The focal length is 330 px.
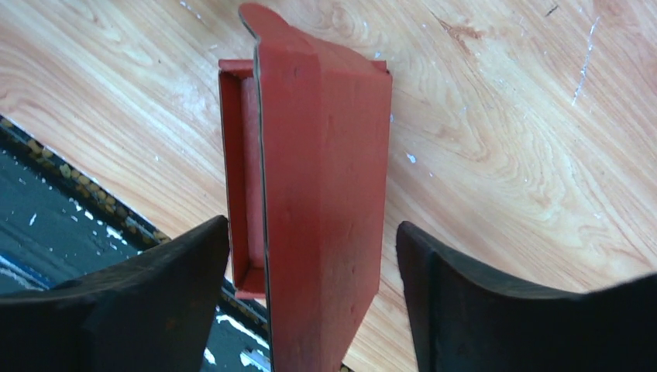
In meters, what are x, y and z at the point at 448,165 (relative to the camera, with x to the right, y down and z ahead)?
(0.072, -0.011, 0.195)

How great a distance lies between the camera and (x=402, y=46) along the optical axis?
0.177 metres

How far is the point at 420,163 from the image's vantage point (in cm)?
19.5

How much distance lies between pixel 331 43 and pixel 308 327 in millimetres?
129

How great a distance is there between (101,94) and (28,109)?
0.046 metres

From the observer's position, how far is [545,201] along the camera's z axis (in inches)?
7.86

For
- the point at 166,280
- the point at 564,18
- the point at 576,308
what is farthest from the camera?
the point at 564,18

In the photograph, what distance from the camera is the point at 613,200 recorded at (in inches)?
7.82

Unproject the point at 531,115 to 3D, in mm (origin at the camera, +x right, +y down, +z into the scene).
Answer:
(116, -39, 186)

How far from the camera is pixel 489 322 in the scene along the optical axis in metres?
0.061

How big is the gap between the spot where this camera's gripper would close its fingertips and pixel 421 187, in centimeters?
8.2

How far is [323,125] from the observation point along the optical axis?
0.093 metres

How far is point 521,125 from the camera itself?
187 millimetres

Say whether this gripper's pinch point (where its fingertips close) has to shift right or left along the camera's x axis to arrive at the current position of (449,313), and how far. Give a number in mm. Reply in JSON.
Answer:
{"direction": "right", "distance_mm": 36}

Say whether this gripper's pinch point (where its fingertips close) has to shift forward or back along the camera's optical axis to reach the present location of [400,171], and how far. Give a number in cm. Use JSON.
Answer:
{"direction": "forward", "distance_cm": 4.7}

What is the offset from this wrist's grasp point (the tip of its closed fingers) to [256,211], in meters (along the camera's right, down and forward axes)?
(-0.035, -0.002, 0.049)

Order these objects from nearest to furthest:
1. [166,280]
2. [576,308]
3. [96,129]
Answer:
[576,308] → [166,280] → [96,129]

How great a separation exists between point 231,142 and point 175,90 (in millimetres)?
47

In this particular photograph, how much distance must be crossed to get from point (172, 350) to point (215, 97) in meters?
0.135

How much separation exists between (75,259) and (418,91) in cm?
24.1

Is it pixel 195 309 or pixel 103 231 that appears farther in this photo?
pixel 103 231

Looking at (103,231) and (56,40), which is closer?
(56,40)

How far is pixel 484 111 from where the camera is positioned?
0.186 m

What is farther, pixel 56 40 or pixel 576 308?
pixel 56 40

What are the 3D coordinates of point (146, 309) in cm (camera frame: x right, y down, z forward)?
(-4.3, 3.0, 8.0)

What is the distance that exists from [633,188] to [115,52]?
0.309 metres

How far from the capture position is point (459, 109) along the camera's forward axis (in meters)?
0.186
